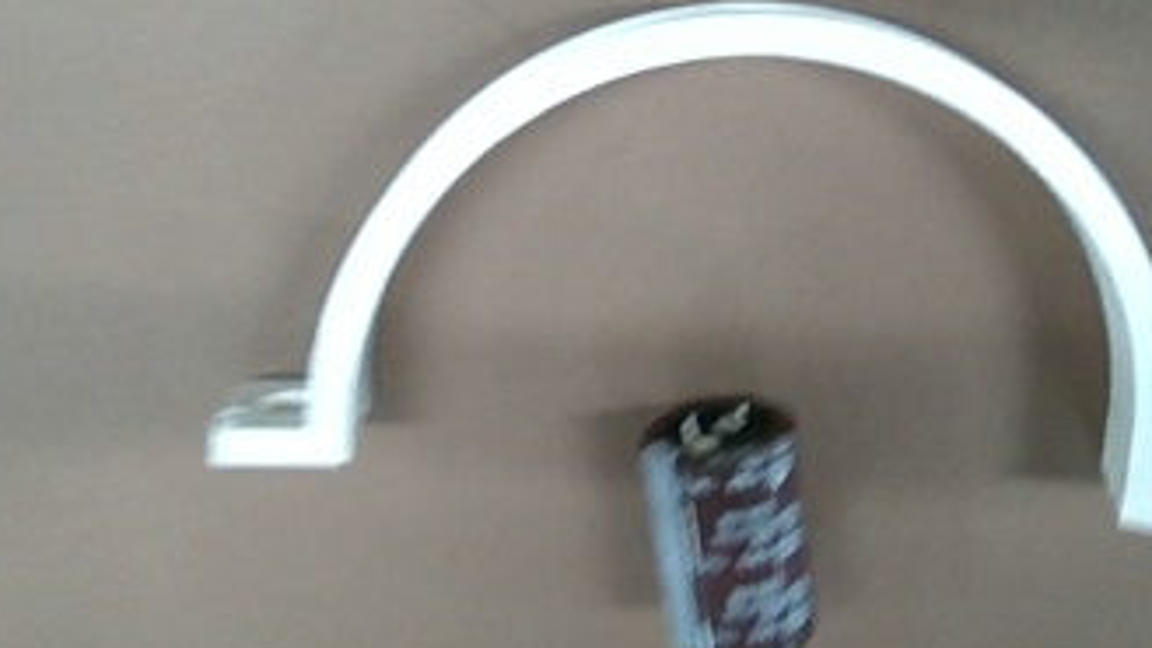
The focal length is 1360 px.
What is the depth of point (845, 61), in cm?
23.3
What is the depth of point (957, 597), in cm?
29.1
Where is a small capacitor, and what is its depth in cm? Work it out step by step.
Location: (730, 530)
Edge pixels: (653, 543), (807, 526)
Apparent size = sqrt((807 - 653)^2 + (543 - 526)^2) = 155 px
Physical size: about 3.0 cm
Depth = focal length * physical size / apparent size = 1360 * 3.0 / 155 = 26.3 cm
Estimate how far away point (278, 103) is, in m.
0.258
